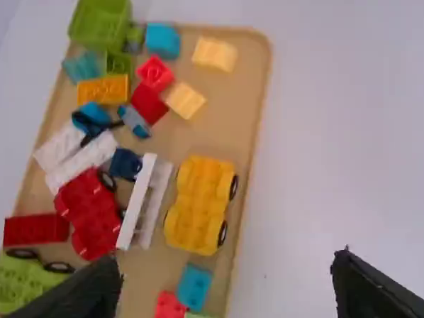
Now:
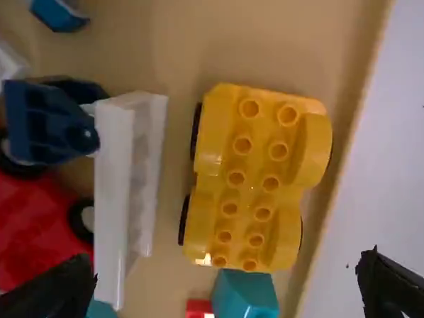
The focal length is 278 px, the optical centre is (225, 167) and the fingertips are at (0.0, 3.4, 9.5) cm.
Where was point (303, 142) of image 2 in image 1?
[220, 177]
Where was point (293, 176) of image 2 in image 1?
[216, 194]
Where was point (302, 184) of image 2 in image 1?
[221, 200]
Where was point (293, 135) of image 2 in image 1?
[218, 175]
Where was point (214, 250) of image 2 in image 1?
[180, 234]
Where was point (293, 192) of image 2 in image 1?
[218, 204]
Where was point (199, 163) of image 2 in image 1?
[178, 185]
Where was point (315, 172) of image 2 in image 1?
[224, 191]
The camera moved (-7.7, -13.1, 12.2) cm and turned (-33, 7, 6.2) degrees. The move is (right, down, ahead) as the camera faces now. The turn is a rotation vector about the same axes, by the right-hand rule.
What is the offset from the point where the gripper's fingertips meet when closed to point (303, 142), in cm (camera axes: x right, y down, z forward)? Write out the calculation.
In image 1: (220, 177)
Lens distortion: small
With the camera's turn undone = (220, 177) rotated by (33, -7, -6.2) degrees = (172, 2)
Parallax in y = 2 - 142 = -140 px
Pixels from centre = 2 - 167 = -165 px
Depth = (focal length * move down - pixels from centre * move ahead) / parallax = (278 * (-13.1) - (-165) * 12.2) / (-140) = (-3641.8 - (-2013)) / (-140) = -1628.8 / (-140) = 11.6 cm
Right of the camera = (x - centre x) * depth / focal length = (303 - 225) * 11.6 / 278 = 3.3 cm
Down from the camera = (y - centre y) * depth / focal length = (142 - 167) * 11.6 / 278 = -1.0 cm
From the fingertips = (right, down, depth) - fingertips = (3.3, -1.0, 11.6) - (0.0, 3.4, 9.5) = (3.3, -4.4, 2.1) cm
Would closing now pinch that exact spot? no
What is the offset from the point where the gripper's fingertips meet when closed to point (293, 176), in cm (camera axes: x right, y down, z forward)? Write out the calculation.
In image 1: (216, 194)
Lens distortion: small
With the camera's turn undone = (216, 194) rotated by (33, -7, -6.2) degrees = (171, 25)
Parallax in y = 25 - 176 = -151 px
Pixels from centre = 25 - 167 = -142 px
Depth = (focal length * move down - pixels from centre * move ahead) / parallax = (278 * (-13.1) - (-142) * 12.2) / (-151) = (-3641.8 - (-1732.4)) / (-151) = -1909.4 / (-151) = 12.6 cm
Right of the camera = (x - centre x) * depth / focal length = (293 - 225) * 12.6 / 278 = 3.1 cm
Down from the camera = (y - centre y) * depth / focal length = (176 - 167) * 12.6 / 278 = 0.4 cm
From the fingertips = (right, down, depth) - fingertips = (3.1, 0.4, 12.6) - (0.0, 3.4, 9.5) = (3.1, -3.0, 3.1) cm
Would closing now pinch that exact spot? no
